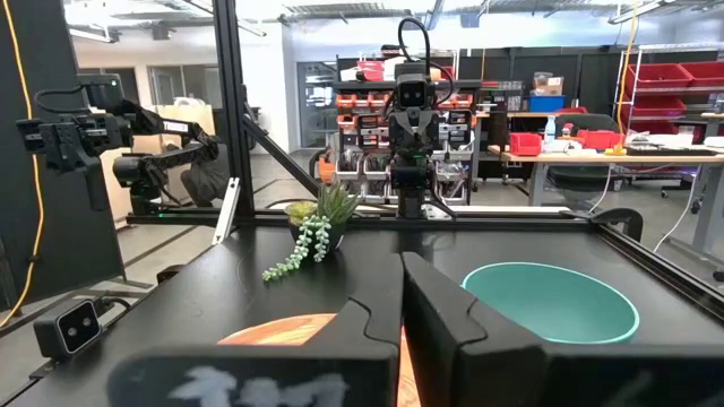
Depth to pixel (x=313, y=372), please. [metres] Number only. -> 0.03
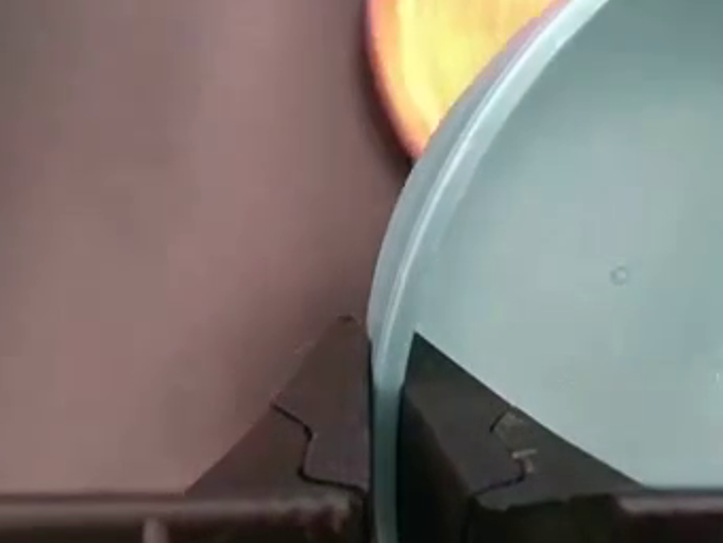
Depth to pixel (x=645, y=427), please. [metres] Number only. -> 0.14
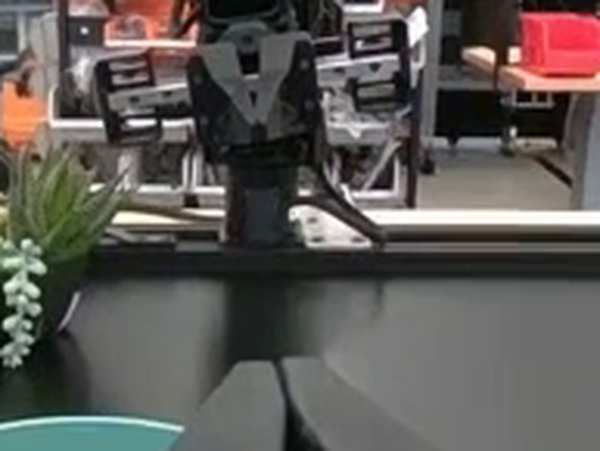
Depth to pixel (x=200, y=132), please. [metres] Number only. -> 0.60
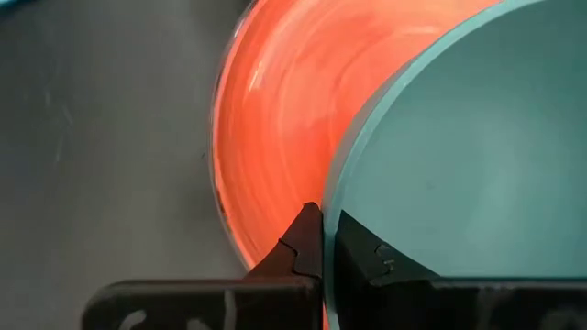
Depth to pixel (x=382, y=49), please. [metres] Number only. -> 0.18
